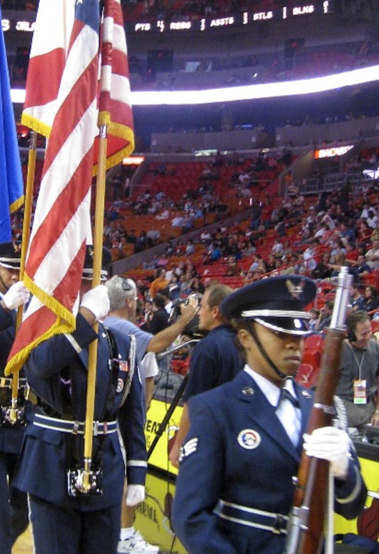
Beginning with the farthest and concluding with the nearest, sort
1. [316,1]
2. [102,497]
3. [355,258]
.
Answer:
[316,1]
[355,258]
[102,497]

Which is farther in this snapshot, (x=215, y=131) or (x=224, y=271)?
(x=215, y=131)

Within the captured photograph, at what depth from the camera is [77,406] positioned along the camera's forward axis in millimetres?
3653

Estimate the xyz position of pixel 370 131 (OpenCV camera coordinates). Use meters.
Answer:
(6.83, -5.49, 33.22)

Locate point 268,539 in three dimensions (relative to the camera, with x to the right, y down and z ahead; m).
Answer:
(0.21, 0.69, 2.27)

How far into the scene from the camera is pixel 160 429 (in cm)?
697

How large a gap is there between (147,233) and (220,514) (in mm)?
28864

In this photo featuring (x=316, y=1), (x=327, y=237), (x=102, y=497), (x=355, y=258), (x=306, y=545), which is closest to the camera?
(x=306, y=545)

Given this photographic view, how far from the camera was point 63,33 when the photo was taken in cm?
468

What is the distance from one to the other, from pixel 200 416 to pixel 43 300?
1594 millimetres

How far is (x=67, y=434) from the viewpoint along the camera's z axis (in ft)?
11.9

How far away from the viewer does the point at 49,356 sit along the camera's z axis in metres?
3.51

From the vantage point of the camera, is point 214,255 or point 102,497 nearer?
point 102,497

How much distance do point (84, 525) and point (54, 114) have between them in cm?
202

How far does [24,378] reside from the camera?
4.90m

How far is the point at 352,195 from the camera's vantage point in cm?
2710

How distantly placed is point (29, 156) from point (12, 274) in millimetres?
654

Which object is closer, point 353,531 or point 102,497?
point 102,497

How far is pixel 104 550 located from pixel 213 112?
37.0 m

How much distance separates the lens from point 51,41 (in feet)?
15.3

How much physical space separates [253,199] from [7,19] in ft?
49.1

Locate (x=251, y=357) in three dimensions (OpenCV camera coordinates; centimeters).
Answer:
(17, 23, 242)

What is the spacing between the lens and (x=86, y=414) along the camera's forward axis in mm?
3594
